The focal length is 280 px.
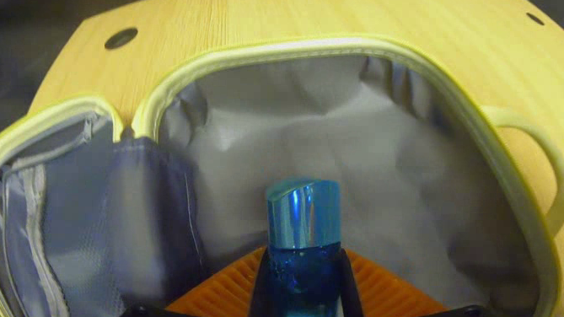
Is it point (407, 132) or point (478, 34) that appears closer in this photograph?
point (407, 132)

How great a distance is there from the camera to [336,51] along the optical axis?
0.190m

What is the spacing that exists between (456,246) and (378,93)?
0.156 metres

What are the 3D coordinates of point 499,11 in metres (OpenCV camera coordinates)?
(0.446, -0.339, 0.338)

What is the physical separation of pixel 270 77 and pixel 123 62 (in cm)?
25.0

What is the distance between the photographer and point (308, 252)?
126mm

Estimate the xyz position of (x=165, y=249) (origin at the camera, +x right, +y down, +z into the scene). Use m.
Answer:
(-0.063, 0.056, 0.127)

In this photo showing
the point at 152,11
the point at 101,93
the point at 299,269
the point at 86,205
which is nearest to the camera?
the point at 299,269

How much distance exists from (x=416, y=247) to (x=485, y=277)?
64 millimetres

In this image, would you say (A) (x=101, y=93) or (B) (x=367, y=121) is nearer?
(B) (x=367, y=121)

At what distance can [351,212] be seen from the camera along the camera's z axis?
187 mm

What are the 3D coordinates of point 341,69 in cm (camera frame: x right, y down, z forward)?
(4.8, -8.1, 20.2)

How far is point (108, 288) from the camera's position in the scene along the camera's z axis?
0.455 ft

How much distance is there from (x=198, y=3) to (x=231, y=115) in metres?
0.303

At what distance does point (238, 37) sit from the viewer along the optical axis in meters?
0.313

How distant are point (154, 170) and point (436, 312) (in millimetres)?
163

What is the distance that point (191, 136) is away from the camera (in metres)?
0.216

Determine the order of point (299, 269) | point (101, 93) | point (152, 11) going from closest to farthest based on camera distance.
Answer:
point (299, 269), point (101, 93), point (152, 11)

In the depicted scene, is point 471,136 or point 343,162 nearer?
point 471,136

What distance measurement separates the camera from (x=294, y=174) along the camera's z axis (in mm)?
207

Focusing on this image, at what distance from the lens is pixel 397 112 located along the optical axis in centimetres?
21.0

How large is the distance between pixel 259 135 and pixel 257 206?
0.071 meters

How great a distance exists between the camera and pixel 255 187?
0.671 ft
